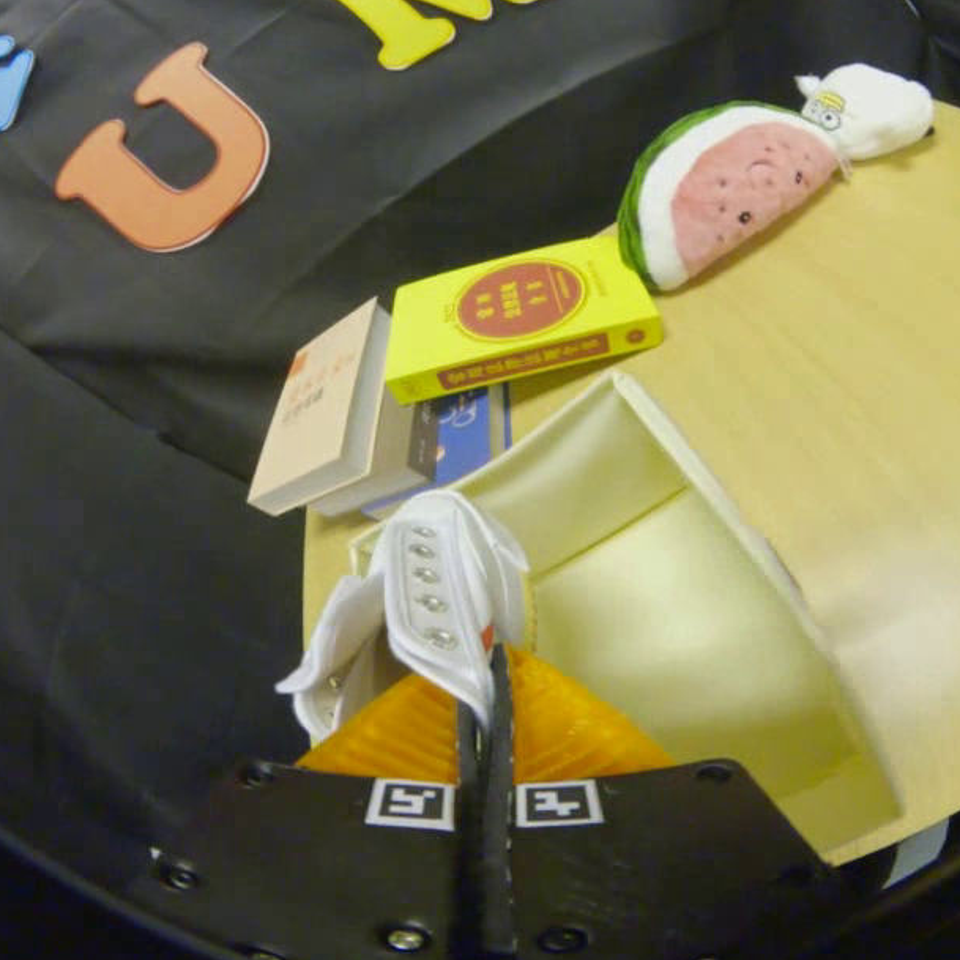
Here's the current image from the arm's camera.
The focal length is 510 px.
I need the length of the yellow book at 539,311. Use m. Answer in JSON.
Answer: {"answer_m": 0.259}
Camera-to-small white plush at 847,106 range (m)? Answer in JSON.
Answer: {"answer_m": 0.360}
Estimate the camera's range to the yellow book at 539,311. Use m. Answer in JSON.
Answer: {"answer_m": 0.471}
